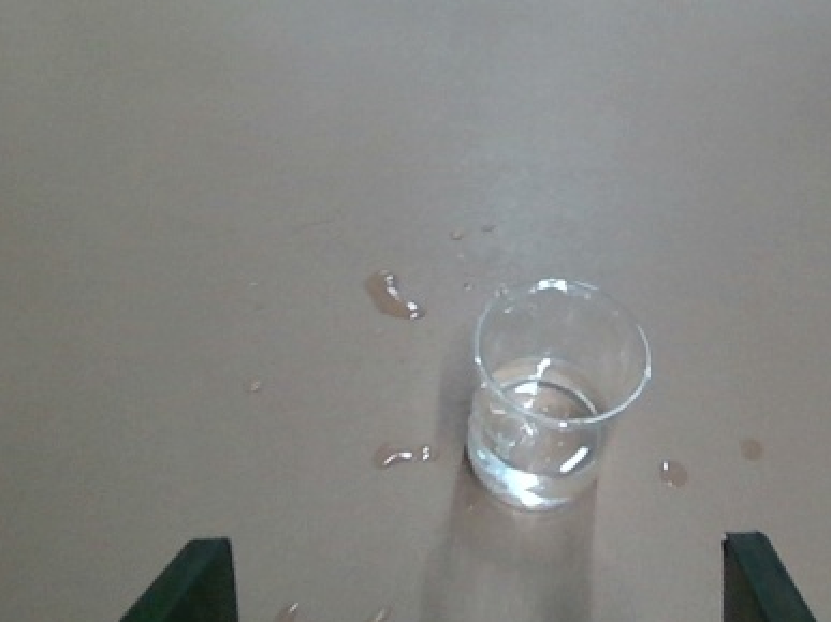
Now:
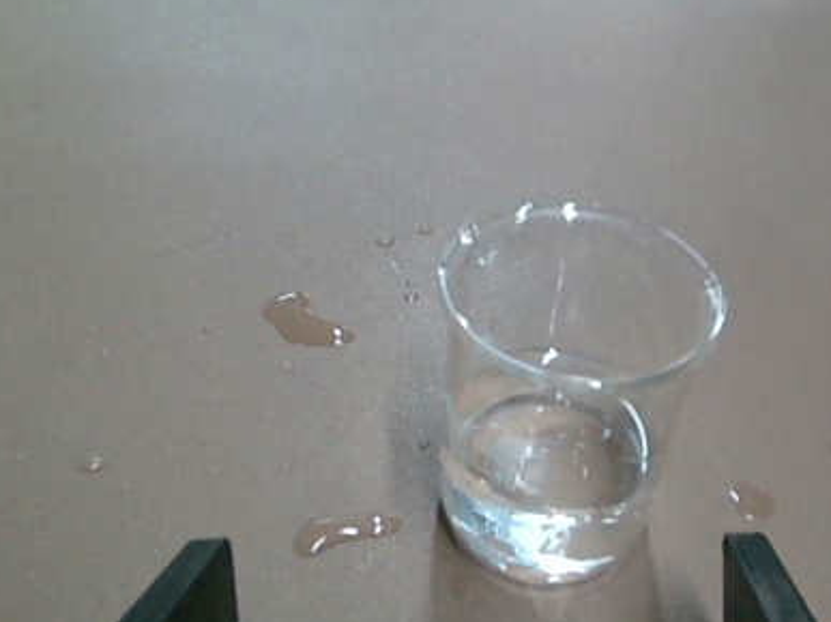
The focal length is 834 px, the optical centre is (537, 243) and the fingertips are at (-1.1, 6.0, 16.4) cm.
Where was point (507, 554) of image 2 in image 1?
[502, 488]
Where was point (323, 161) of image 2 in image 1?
[418, 155]
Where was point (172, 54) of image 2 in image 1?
[307, 31]
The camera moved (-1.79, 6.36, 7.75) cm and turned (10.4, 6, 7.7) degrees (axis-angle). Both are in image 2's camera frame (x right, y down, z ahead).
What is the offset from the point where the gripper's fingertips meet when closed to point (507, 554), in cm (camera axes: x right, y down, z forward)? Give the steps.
Match in image 1: (502, 488)
Lens distortion: small
With the camera's turn undone = (502, 488) rotated by (-10.4, -6, -7.7) degrees = (455, 675)
Parallax in y = 675 - 554 = 121 px
Pixels from centre = 675 - 243 = 432 px
Depth = (focal length · move down - pixels from centre · move ahead) / parallax = (834 · 6.36 - 432 · 7.75) / 121 = (5304.24 - 3348) / 121 = 1956.24 / 121 = 16.2 cm
Right of the camera = (x - centre x) · depth / focal length = (507 - 537) · 16.2 / 834 = -0.6 cm
Down from the camera = (y - centre y) · depth / focal length = (554 - 243) · 16.2 / 834 = 6.0 cm
Offset = (right, down, depth) - fingertips = (-0.6, 6.0, 16.2) - (-1.1, 6.0, 16.4) = (0.5, 0.0, -0.2) cm
Is that point where the fingertips would close? yes
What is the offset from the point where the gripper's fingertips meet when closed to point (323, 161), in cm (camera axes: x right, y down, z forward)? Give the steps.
Match in image 1: (418, 155)
Lens distortion: small
With the camera's turn undone = (418, 155) rotated by (-10.4, -6, -7.7) degrees = (327, 329)
Parallax in y = 329 - 161 = 168 px
Pixels from centre = 329 - 243 = 86 px
Depth = (focal length · move down - pixels from centre · move ahead) / parallax = (834 · 6.36 - 86 · 7.75) / 168 = (5304.24 - 666.5) / 168 = 4637.74 / 168 = 27.6 cm
Right of the camera = (x - centre x) · depth / focal length = (323 - 537) · 27.6 / 834 = -7.1 cm
Down from the camera = (y - centre y) · depth / focal length = (161 - 243) · 27.6 / 834 = -2.7 cm
Offset = (right, down, depth) - fingertips = (-7.1, -2.7, 27.6) - (-1.1, 6.0, 16.4) = (-6.0, -8.7, 11.2) cm
Is that point where the fingertips would close? no
